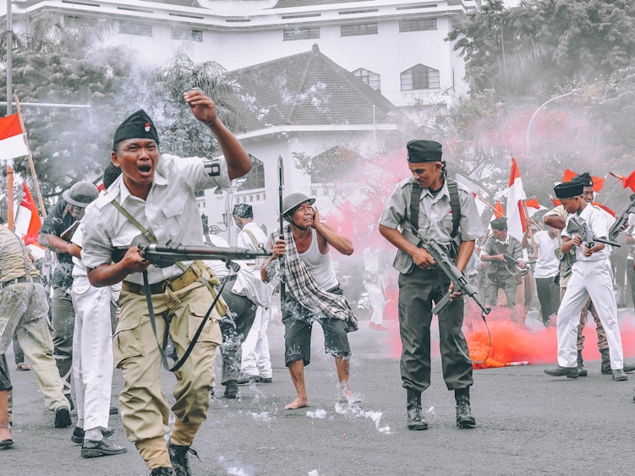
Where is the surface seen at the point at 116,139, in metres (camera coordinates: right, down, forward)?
(-1.03, -0.51, 5.13)

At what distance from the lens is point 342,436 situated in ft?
23.0

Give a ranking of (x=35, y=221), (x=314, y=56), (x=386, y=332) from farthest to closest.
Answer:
(x=314, y=56), (x=386, y=332), (x=35, y=221)

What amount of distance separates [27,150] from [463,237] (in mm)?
8169

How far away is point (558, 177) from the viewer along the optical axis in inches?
1200

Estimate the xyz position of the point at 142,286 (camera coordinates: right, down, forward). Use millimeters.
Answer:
(-904, 249, 5174)

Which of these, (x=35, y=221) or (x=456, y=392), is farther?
(x=35, y=221)

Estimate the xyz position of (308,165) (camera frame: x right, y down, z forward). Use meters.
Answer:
(-0.32, -2.48, 34.19)

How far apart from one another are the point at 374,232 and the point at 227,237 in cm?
1307

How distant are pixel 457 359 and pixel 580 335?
4.63 metres

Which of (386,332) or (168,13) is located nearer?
(386,332)

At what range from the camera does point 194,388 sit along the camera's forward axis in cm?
501

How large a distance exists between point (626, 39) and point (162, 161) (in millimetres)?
36503

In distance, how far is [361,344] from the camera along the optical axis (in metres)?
16.5

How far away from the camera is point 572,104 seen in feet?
116

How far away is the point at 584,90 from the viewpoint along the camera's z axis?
34630 mm

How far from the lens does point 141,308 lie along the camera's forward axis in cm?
514

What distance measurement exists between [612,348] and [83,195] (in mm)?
5443

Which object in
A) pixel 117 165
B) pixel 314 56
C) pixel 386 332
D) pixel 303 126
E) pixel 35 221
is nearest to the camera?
pixel 117 165

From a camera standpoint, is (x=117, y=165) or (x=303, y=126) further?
(x=303, y=126)

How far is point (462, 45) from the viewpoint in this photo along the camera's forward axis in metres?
43.4

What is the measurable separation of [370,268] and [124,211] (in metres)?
17.3

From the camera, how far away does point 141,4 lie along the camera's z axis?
55.8m
